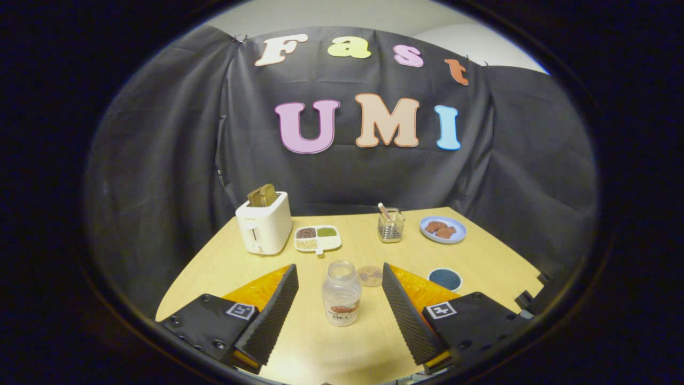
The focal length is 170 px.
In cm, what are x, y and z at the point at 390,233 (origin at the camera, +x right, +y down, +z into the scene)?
(14.8, 13.0, 55.9)

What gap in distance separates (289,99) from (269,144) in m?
0.273

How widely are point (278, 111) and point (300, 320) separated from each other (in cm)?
90.0

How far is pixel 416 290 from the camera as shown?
0.309 feet

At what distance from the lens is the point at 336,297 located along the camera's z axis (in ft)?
0.700

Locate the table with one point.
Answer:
[315,347]

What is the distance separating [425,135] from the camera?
0.797m

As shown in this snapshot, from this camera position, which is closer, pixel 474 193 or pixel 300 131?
pixel 300 131

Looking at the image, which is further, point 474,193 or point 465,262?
point 474,193

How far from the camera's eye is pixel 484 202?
3.103ft

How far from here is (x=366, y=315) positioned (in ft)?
0.956

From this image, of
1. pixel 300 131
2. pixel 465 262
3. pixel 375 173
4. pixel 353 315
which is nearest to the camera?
pixel 353 315

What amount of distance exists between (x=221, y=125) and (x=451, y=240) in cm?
119.7

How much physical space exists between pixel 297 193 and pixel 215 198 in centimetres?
46.2

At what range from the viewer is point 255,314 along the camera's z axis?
0.060 metres

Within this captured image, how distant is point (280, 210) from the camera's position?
496 mm

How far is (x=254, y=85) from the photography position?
61.0 cm

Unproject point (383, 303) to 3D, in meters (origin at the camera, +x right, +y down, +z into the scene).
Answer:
(0.085, 0.271, 0.324)
